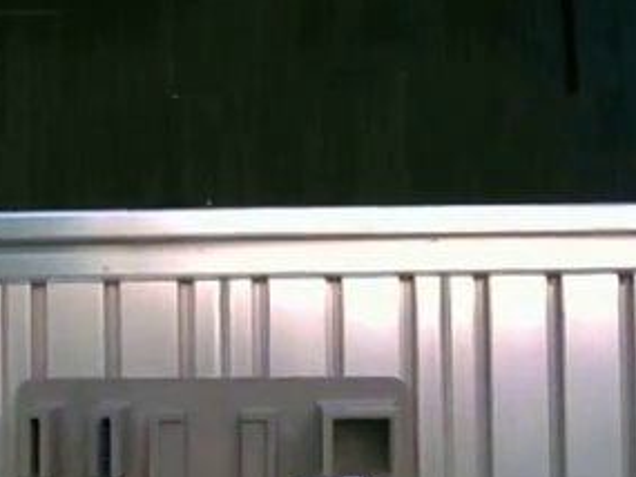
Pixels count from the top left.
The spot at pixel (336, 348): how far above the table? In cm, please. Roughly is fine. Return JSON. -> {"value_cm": 0}
